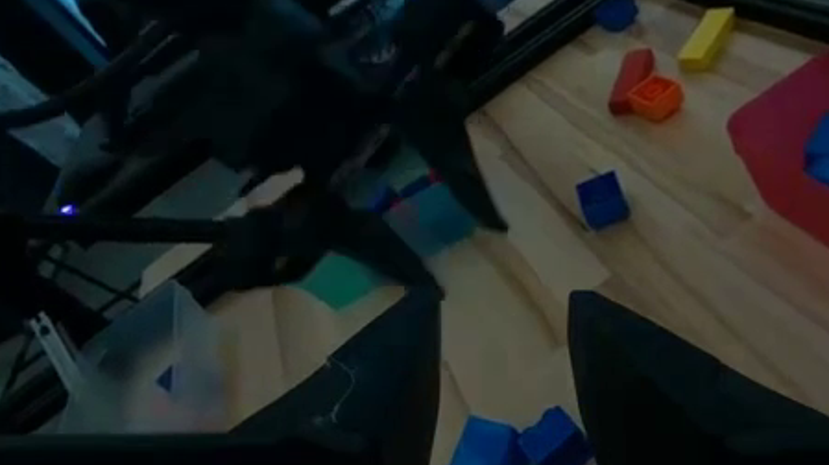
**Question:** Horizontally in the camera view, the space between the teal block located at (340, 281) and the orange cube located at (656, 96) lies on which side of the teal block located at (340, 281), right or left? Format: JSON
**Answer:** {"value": "right"}

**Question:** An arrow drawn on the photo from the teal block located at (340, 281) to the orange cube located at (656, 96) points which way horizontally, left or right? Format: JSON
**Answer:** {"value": "right"}

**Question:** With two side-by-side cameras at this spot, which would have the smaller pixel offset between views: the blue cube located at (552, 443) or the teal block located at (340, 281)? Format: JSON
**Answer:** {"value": "the teal block"}

